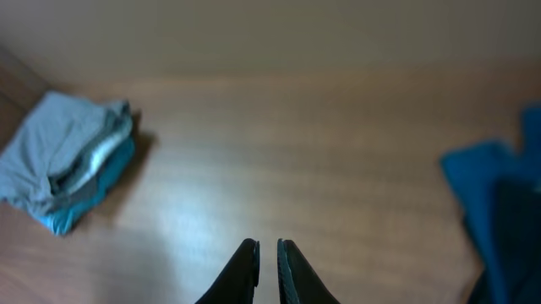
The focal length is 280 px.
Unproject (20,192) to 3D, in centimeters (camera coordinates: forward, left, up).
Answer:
(52.9, 48.1, -8.0)

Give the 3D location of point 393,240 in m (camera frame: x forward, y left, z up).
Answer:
(0.380, -0.175, -0.124)

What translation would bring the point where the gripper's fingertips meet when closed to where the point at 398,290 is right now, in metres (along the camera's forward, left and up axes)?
(0.253, -0.167, -0.143)

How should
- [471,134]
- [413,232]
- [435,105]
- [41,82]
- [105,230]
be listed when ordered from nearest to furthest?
1. [413,232]
2. [471,134]
3. [435,105]
4. [105,230]
5. [41,82]

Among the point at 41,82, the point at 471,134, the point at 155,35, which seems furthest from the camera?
the point at 41,82

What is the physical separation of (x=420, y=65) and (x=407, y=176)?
0.726 ft

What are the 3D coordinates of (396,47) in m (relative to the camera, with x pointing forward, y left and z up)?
(0.477, -0.224, 0.181)

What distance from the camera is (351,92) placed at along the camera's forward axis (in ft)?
1.75

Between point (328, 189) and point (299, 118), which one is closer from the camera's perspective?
point (328, 189)

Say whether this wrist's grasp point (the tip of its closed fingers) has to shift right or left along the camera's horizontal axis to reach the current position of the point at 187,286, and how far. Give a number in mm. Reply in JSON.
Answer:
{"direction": "left", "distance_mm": 124}

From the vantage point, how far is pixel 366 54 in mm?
506

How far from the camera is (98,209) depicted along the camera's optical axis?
21.67 inches

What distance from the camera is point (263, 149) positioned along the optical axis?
1.704 ft

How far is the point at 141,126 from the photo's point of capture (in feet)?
2.13

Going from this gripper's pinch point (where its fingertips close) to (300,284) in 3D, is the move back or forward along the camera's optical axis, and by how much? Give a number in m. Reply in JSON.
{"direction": "back", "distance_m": 0.033}

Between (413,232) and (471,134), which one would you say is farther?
(471,134)

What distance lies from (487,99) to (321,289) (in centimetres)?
54.0

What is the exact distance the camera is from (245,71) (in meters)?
0.62

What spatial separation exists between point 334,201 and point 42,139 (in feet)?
2.01

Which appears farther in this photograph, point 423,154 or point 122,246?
point 122,246

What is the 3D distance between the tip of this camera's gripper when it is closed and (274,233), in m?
0.35

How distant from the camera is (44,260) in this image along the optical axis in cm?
51.9

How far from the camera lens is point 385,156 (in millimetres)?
447

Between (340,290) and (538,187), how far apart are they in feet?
0.95

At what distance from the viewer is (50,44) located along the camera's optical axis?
2.317 feet

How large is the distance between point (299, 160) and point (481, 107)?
1.018ft

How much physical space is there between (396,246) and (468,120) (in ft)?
0.80
